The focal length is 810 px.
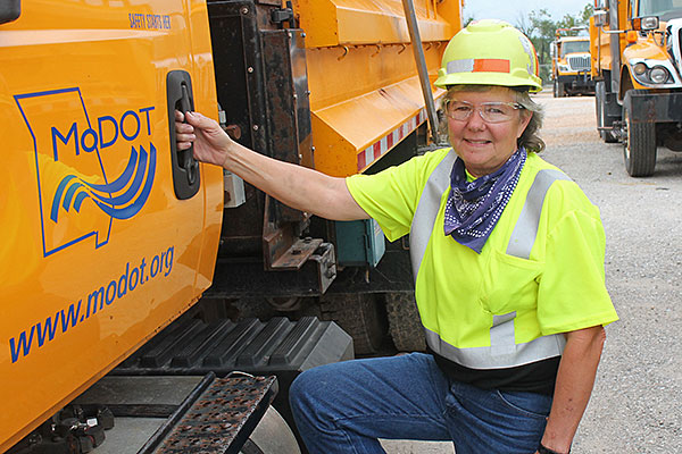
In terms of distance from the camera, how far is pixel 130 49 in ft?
5.42

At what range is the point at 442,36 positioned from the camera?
21.0 ft

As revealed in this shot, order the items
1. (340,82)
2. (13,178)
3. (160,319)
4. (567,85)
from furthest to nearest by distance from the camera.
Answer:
(567,85) > (340,82) > (160,319) > (13,178)

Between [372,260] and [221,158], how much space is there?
124 centimetres

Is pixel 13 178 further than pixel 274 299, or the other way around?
pixel 274 299

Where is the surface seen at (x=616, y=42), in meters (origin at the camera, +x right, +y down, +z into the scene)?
(3.46, -2.32, 10.12)

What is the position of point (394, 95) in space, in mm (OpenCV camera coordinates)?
(293, -713, 4379)

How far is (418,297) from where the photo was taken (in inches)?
90.8

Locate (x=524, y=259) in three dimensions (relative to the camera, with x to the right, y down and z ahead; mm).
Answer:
(463, 82, 2031)

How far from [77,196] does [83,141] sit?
0.10 meters

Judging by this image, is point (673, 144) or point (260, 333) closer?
point (260, 333)

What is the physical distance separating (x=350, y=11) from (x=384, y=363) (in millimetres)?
1443

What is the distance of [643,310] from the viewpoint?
4.96 m

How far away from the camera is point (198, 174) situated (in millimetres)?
2029

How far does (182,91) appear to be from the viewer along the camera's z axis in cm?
190

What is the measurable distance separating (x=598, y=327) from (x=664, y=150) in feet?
35.1

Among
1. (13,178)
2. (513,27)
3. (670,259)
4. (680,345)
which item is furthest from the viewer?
(670,259)

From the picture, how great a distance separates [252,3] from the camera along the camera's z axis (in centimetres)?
244

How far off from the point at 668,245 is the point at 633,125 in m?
3.16

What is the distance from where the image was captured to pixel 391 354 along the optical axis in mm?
4480

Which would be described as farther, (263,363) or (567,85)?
(567,85)

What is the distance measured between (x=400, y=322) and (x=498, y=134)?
2167mm

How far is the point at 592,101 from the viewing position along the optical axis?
920 inches
